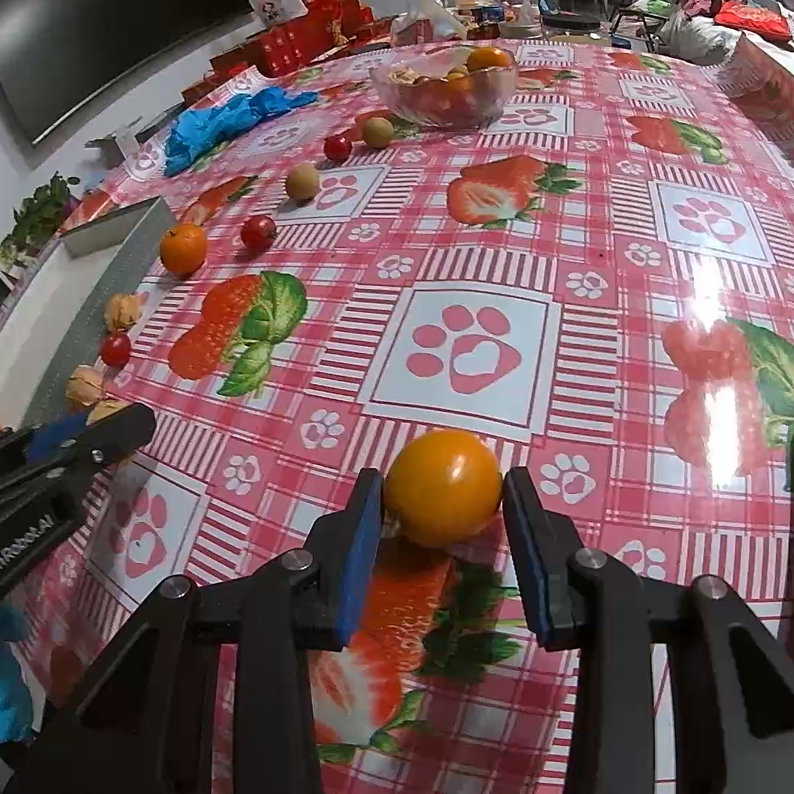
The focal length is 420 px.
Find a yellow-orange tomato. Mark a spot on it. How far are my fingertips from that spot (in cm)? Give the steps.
Where the fingertips would meet: pixel (444, 491), depth ~ 12.9 cm
Yellow-orange tomato: pixel (442, 486), depth ~ 10.8 cm
Ahead = object depth - fingertip depth = 10.8 - 12.9 = -2.1 cm
Right of the fingertips ~ -0.1 cm
Down from the fingertips ~ -0.7 cm
Distance = sqrt(ahead**2 + right**2 + down**2) = sqrt((-2.1)**2 + (-0.1)**2 + (-0.7)**2) = 2.2 cm
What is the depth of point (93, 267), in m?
0.29
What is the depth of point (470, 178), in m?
0.25
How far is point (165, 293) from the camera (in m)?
0.24
